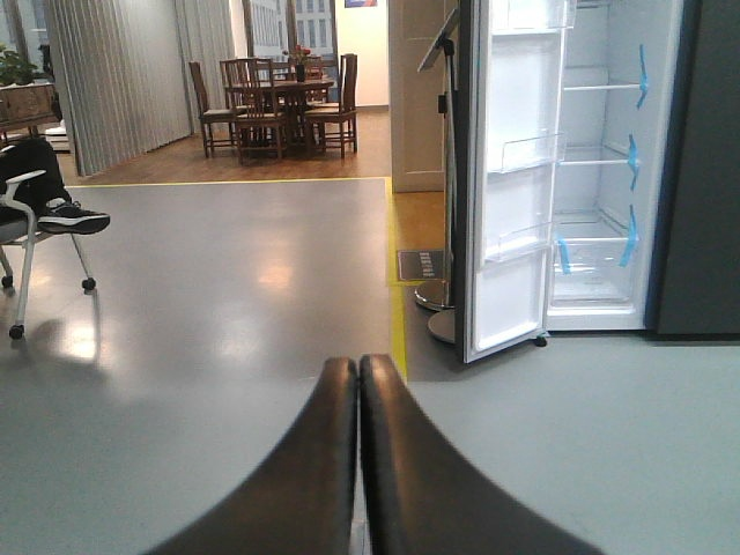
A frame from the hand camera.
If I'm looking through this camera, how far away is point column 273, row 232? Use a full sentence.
The camera is separated from point column 273, row 232 by 11.6ft.
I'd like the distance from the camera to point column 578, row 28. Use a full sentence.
The camera sees point column 578, row 28 at a depth of 7.2ft.
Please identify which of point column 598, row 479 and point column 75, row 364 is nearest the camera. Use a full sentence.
Between point column 598, row 479 and point column 75, row 364, the one that comes first in depth is point column 598, row 479.
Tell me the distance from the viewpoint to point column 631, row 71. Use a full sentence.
From the look of it, point column 631, row 71 is 6.6ft from the camera.
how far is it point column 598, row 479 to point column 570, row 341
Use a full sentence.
The Euclidean distance from point column 598, row 479 to point column 570, row 341 measures 2.3ft.
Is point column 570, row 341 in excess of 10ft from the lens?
no
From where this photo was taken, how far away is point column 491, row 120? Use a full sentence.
The camera is separated from point column 491, row 120 by 5.3ft.
